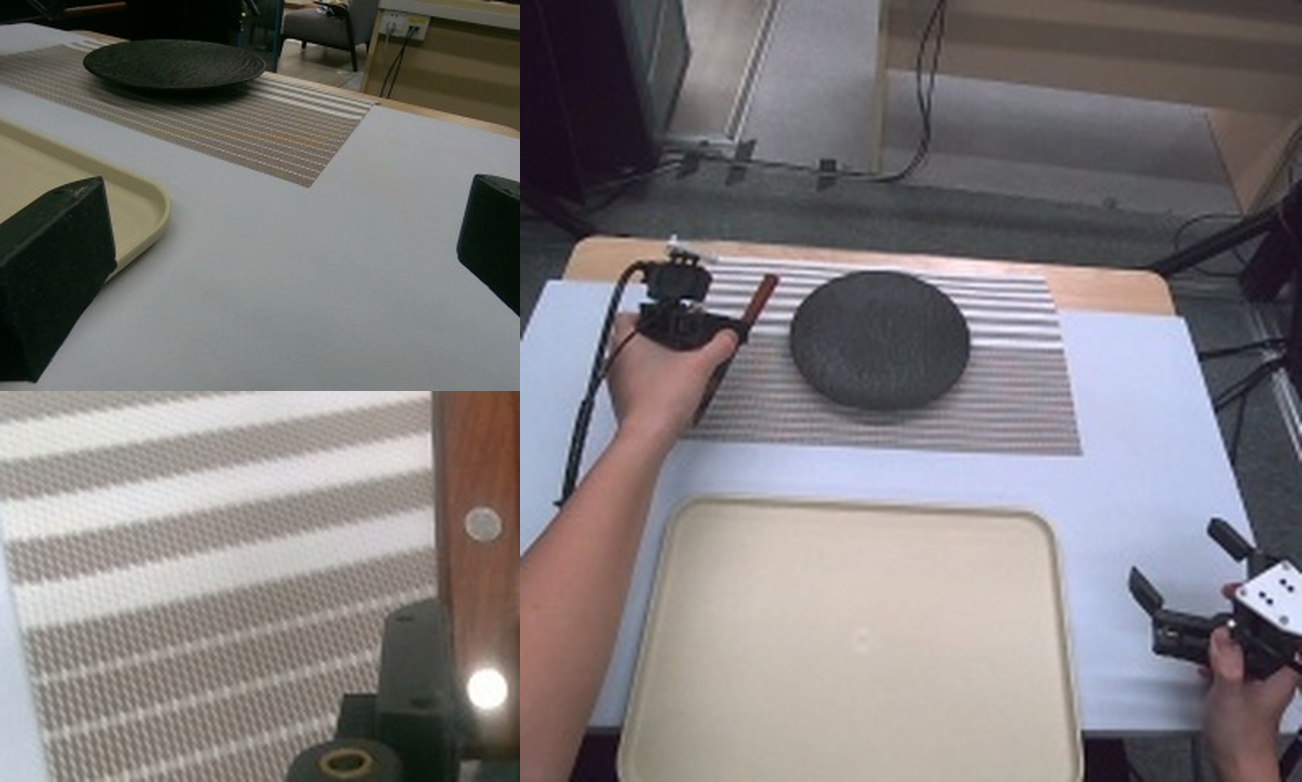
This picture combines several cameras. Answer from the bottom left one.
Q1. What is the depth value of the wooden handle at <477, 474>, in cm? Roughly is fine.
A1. It's about 10 cm away.

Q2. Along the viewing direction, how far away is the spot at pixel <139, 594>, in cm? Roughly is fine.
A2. Roughly 17 cm.

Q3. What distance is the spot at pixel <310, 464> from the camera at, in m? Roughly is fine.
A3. 0.19 m or so.

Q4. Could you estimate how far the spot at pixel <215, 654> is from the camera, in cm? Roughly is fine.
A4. Maybe 16 cm.

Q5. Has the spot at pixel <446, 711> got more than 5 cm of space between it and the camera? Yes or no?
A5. Yes

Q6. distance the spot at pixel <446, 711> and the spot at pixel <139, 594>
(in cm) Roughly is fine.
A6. Estimated: 11 cm.

